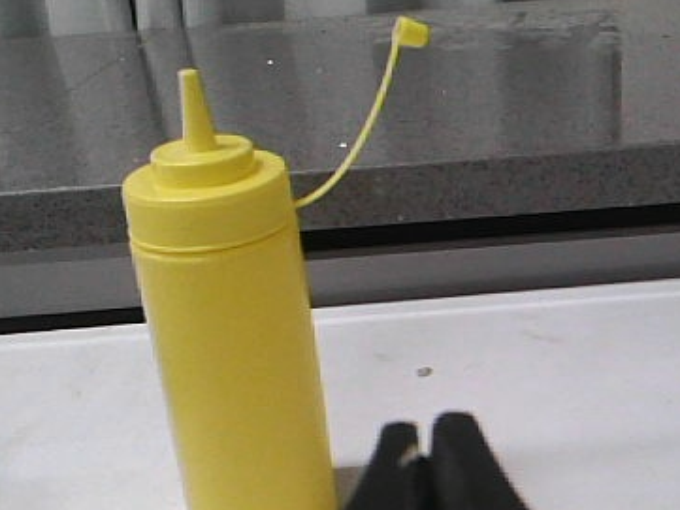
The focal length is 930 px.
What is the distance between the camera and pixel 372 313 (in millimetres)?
594

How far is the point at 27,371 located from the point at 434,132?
0.29m

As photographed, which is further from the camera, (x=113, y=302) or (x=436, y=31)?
(x=436, y=31)

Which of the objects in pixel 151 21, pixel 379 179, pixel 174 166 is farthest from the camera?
pixel 151 21

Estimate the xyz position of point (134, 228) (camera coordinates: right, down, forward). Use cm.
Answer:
(-7.4, -1.0, 34.5)

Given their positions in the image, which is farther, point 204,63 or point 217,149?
point 204,63

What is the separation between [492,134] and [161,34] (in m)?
0.62

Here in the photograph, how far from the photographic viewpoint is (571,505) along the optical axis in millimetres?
401

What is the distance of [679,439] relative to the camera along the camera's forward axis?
0.43 m

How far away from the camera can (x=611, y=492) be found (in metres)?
0.41

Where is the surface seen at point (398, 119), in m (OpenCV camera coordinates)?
(0.042, -0.097, 0.661)

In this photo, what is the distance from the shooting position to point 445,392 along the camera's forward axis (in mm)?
498

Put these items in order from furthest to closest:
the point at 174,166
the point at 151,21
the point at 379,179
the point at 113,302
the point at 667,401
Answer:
the point at 151,21 → the point at 113,302 → the point at 379,179 → the point at 667,401 → the point at 174,166

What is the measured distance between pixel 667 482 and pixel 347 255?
0.878 ft

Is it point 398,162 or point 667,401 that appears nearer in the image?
point 667,401

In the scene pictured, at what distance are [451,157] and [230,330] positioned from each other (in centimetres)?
25.8

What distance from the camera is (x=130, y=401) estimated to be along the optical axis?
53.4cm

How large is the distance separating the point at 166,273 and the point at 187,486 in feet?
0.33

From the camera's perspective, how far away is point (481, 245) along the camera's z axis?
0.60 metres

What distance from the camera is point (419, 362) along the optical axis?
0.53 metres

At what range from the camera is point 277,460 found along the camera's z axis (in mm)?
376

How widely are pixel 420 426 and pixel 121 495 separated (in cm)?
14.6

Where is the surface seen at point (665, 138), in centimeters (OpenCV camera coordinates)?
(19.9, -7.1, 55.2)
